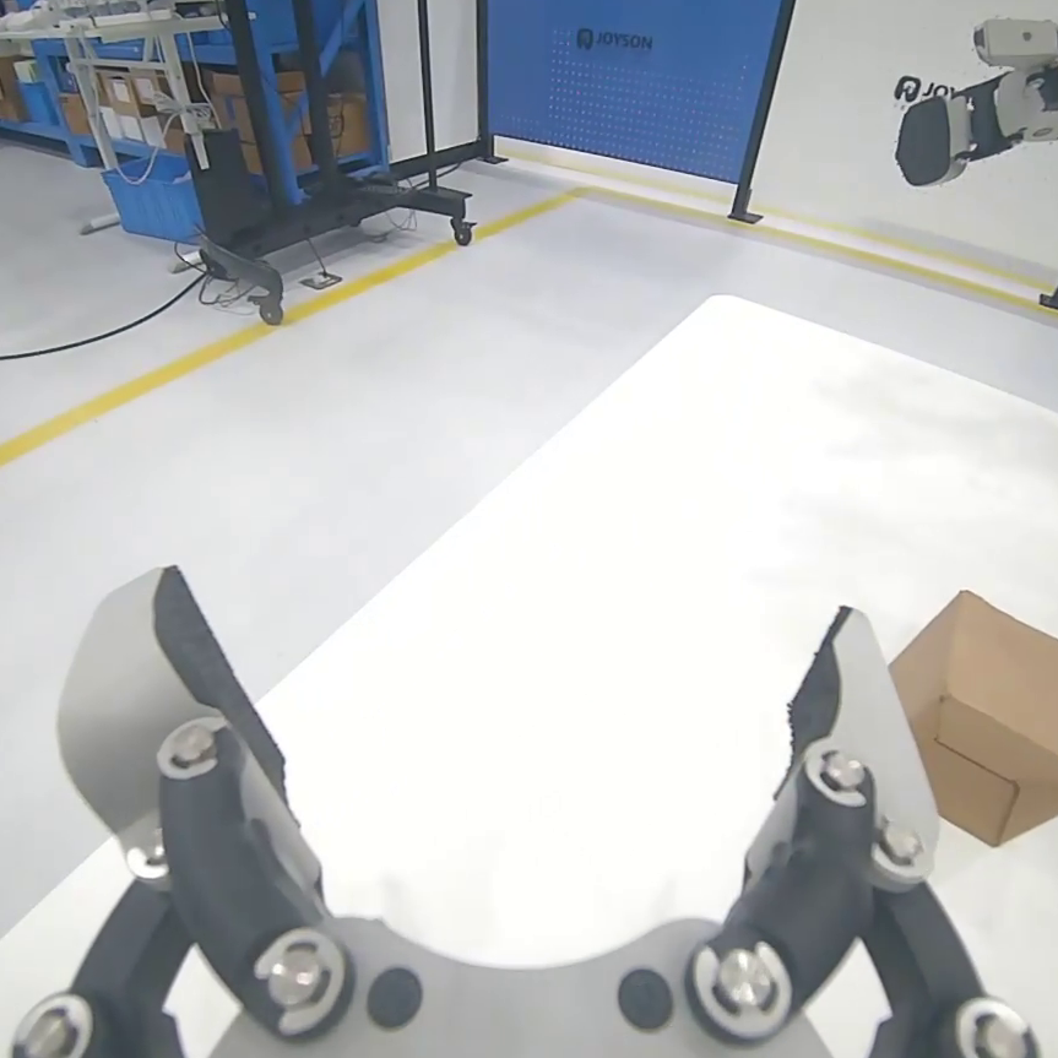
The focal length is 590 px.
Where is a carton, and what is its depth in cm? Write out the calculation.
Location: (1012, 712)
Opposite edges: (977, 595), (1055, 817)
Size in the image = √((1055 − 977)² + (817 − 595)²) = 235 px
Real size ≈ 11.3 cm
Depth = focal length × real size / size in the image = 590 × 11.3 / 235 = 28.4 cm
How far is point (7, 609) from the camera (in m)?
1.111
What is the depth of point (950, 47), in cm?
203.2
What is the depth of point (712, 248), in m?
2.573
